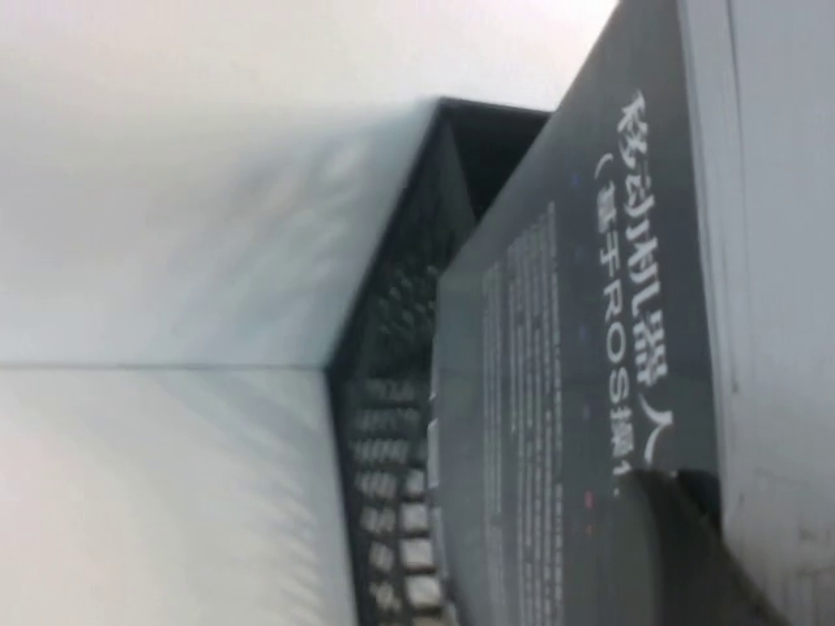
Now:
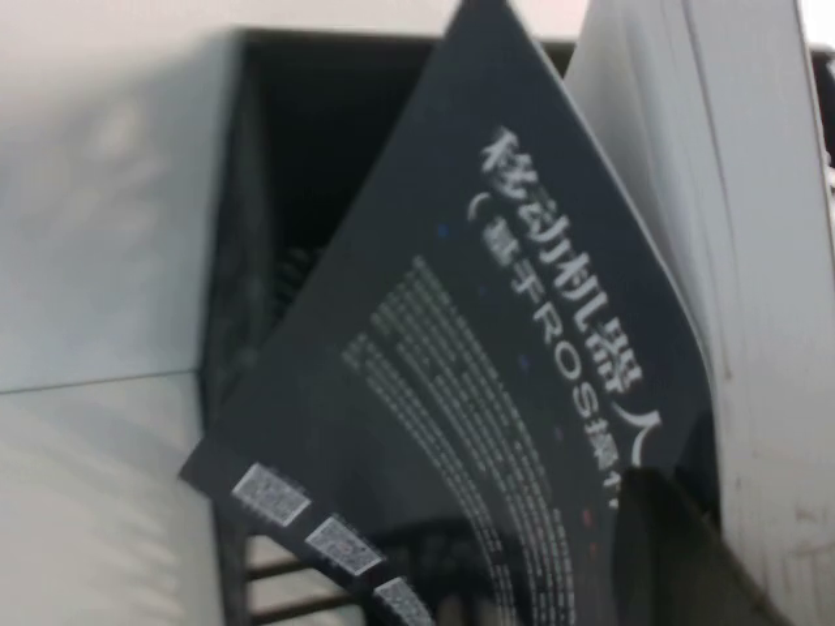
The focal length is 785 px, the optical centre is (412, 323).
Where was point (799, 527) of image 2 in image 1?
moved
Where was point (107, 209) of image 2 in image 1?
[311, 223]
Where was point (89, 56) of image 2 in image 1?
[341, 108]
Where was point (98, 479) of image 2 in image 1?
[252, 445]
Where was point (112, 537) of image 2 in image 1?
[263, 493]
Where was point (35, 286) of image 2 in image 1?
[239, 280]
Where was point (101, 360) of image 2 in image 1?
[260, 350]
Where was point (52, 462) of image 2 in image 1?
[218, 428]
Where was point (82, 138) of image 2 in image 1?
[314, 167]
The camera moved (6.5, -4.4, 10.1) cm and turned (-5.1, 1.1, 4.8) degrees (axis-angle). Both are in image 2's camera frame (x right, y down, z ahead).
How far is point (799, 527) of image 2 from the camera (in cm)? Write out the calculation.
Same point in image 1: it moved, so can't triangulate
Depth by eye ~ 9.9 cm
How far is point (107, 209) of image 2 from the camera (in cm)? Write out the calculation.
Same point in image 1: (311, 223)
Lens distortion: small
Corrected for the turn = (311, 223) rotated by (5.1, -1.1, -4.8) degrees = (283, 160)
Disparity in x = 283 - 107 = 176 px
Pixels from centre = 283 - 412 = -129 px
Depth = (focal length * move right - pixels from centre * move ahead) / disparity = (785 * 6.5 - (-129) * 10.1) / 176 = (5102.5 - (-1302.9)) / 176 = 6405.4 / 176 = 36.4 cm
